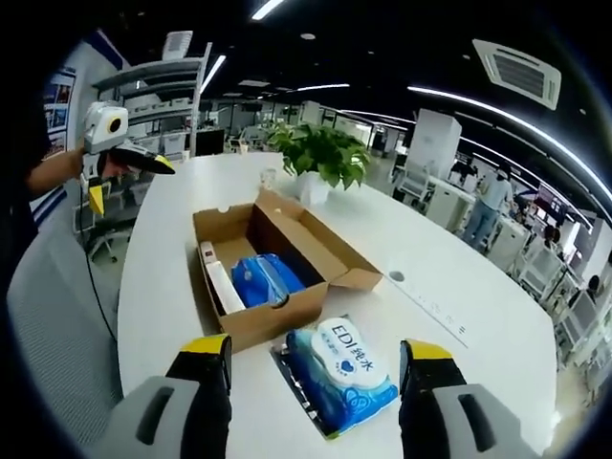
<question>Along the viewing direction, how far away is the box at <262, 330>?</question>
<answer>9.8 in or so.</answer>
<question>Range to point <467, 120>?</question>
<answer>Point <467, 120> sits about 134.2 in away.</answer>
<question>Ranking point <258, 123> and the socket strip at <430, 306> by distance from the camera, which comes out farther?</question>
<answer>The farther one is point <258, 123>.</answer>
<question>Depth-wise, point <279, 324> or point <262, 306>: which comes first?</question>
<answer>Point <262, 306>, I think.</answer>
<question>What's the z-distance of point <375, 142> from the camera?</question>
<answer>Roughly 220.8 in from the viewpoint.</answer>
<question>Looking at this photo, is point <287, 414> farther from the camera than point <250, 350>? (Y/N)</question>
<answer>N</answer>
